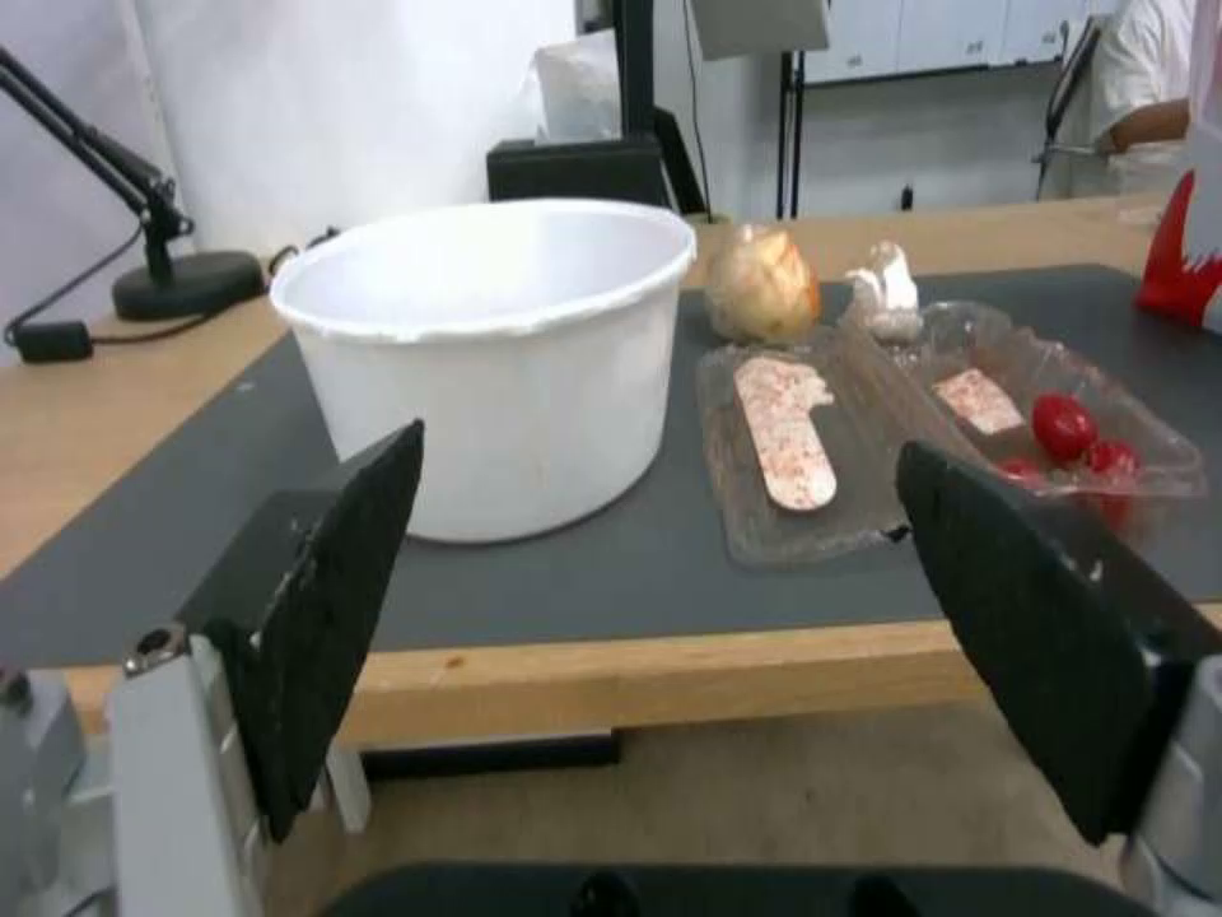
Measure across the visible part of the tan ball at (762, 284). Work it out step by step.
Real size ~ 8.7 cm
Opposite edges: (705, 284), (819, 284)
Size in pixels = 819 - 705 = 114 px
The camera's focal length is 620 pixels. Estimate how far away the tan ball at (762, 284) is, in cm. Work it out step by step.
Distance from the camera = focal length * real size / size in pixels = 620 * 8.7 / 114 = 47.3 cm
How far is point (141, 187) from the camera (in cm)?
61.7
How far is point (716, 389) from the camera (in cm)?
41.5
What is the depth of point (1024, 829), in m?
1.056
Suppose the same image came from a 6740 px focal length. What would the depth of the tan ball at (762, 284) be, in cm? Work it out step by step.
Distance from the camera = focal length * real size / size in pixels = 6740 * 8.7 / 114 = 514.4 cm
